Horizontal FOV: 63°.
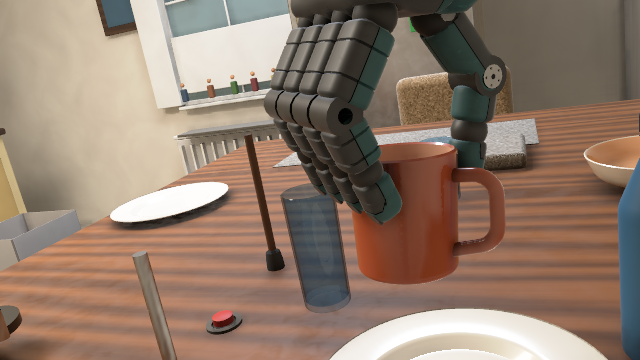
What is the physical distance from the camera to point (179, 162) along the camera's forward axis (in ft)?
12.22

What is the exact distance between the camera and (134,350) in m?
0.63

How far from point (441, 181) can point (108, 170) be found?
398.4cm

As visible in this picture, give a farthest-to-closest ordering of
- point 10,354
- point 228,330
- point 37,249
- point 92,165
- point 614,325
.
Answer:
point 92,165, point 37,249, point 10,354, point 228,330, point 614,325

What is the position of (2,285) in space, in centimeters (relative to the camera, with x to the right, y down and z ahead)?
(-57.3, 19.0, 93.7)

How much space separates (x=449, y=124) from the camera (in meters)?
1.63

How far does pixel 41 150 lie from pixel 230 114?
5.812ft

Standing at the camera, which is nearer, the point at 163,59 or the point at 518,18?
the point at 518,18

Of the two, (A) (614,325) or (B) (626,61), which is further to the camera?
(B) (626,61)

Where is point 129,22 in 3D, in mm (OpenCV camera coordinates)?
(-1276, -1055, 3476)

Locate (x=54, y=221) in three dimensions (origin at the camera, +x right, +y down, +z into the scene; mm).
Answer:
(-1077, 168, 2104)

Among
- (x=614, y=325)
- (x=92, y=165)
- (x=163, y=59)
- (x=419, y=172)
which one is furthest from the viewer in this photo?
(x=92, y=165)

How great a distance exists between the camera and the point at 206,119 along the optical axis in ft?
11.62

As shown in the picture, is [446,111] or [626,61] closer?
[446,111]

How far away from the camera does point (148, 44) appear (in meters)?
3.43

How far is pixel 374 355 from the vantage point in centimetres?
51.1

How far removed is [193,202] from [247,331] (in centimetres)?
66.4

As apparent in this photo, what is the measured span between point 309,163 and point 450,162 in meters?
0.11

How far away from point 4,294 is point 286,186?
2.013ft

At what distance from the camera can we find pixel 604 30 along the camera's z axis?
102.60 inches

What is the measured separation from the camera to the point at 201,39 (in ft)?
10.93

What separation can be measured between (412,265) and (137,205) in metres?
1.03

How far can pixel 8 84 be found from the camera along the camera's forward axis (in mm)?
4049
